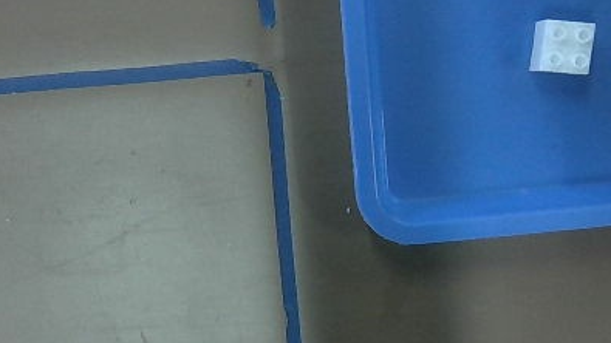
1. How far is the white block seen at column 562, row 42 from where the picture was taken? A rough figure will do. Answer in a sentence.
The white block seen at column 562, row 42 sits about 46 cm away.
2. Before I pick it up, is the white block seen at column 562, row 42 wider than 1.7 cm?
Yes.
